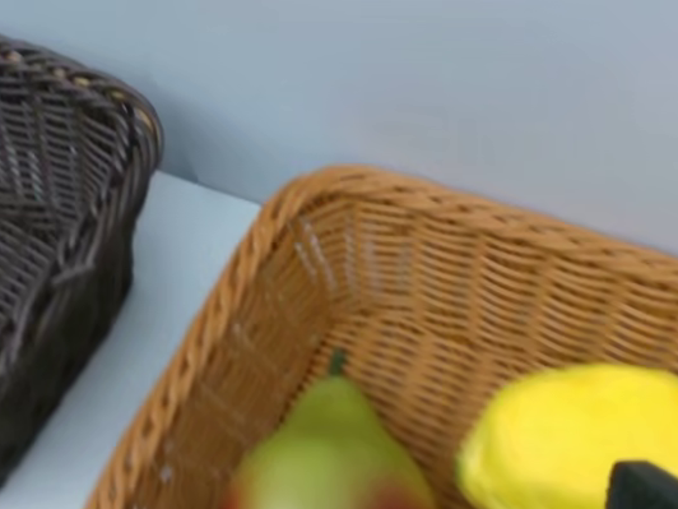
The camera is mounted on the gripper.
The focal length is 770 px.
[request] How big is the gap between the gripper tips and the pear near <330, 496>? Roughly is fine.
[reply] 11cm
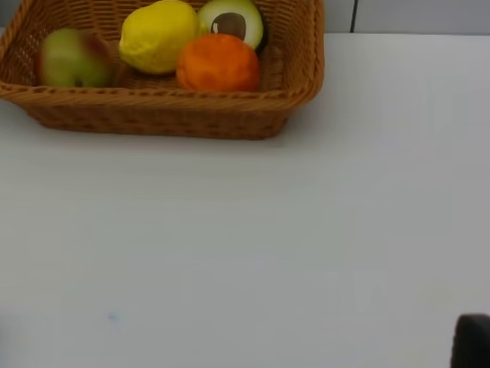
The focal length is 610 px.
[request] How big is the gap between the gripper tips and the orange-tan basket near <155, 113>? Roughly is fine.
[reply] 42cm
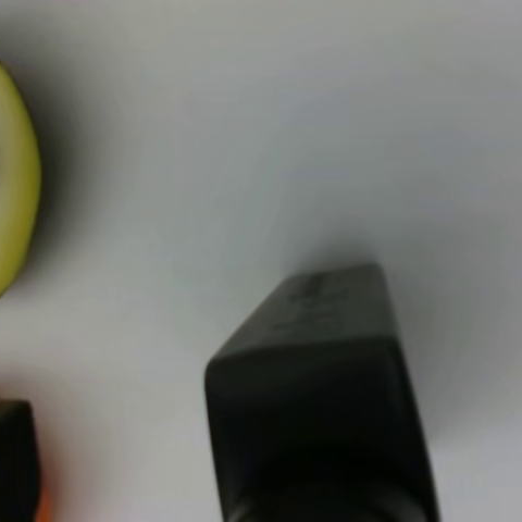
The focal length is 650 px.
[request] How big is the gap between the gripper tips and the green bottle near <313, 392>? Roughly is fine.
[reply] 2cm
